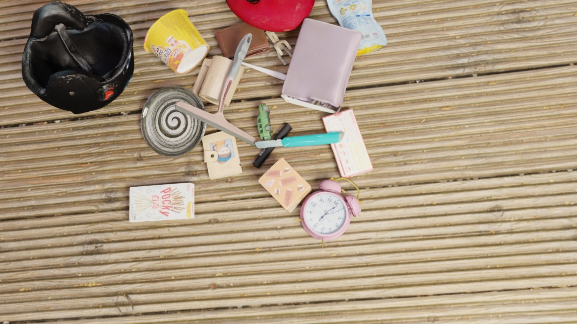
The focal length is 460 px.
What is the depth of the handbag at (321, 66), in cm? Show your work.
Opposite edges: (333, 24), (308, 108)
Physical span ≈ 20.8 cm
Span in pixels = sqrt((333 - 308)^2 + (108 - 24)^2) = 88 px
Depth = focal length * physical span / span in pixels = 460 * 20.8 / 88 = 108.7 cm
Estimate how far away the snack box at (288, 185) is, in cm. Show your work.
Opposite edges: (269, 168), (301, 201)
Physical span ≈ 10.6 cm
Span in pixels = sqrt((301 - 269)^2 + (201 - 168)^2) = 46 px
Depth = focal length * physical span / span in pixels = 460 * 10.6 / 46 = 106.0 cm
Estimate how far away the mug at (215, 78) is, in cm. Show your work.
Opposite edges: (228, 58), (209, 102)
Physical span ≈ 12.1 cm
Span in pixels = sqrt((228 - 209)^2 + (102 - 58)^2) = 48 px
Depth = focal length * physical span / span in pixels = 460 * 12.1 / 48 = 116.0 cm
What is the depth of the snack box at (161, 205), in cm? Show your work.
Opposite edges: (128, 204), (194, 200)
Physical span ≈ 15.8 cm
Span in pixels = sqrt((194 - 128)^2 + (204 - 200)^2) = 66 px
Depth = focal length * physical span / span in pixels = 460 * 15.8 / 66 = 110.1 cm
